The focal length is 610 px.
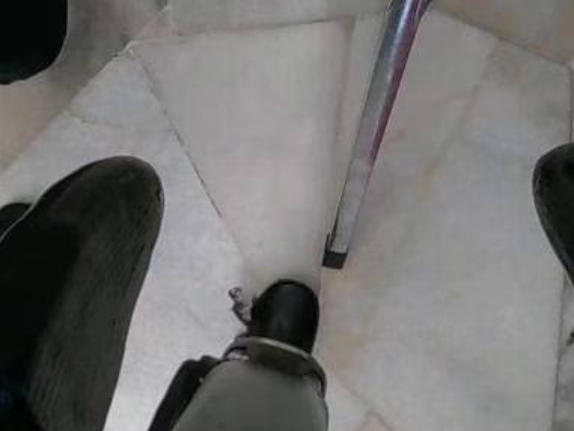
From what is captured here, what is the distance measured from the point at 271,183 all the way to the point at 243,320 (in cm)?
14.6

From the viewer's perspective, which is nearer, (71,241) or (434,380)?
(71,241)

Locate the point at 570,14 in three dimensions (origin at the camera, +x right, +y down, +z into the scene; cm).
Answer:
(28.3, -20.2, 61.5)

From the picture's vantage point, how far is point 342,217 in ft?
1.95

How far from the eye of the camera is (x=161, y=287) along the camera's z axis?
639mm

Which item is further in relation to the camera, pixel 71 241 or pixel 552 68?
pixel 552 68

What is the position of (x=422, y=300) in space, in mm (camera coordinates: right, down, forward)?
(138, 87, 634)

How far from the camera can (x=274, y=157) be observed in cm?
62.8

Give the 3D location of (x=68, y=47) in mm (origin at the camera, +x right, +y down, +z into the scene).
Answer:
(-228, -175, 623)

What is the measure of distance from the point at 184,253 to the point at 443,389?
0.30 m

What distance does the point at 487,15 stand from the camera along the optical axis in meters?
0.62

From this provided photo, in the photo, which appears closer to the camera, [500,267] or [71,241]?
[71,241]

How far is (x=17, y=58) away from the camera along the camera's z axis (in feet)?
1.88

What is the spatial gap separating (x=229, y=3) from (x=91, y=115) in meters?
0.18

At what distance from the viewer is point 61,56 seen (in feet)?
2.05

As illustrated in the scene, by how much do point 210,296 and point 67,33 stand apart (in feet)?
1.02

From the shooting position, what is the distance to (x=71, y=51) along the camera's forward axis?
2.049 ft

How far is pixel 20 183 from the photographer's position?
636 mm

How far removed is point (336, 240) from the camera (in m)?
0.62

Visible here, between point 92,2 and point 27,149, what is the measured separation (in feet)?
0.56

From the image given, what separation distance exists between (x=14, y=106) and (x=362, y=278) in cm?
40.7
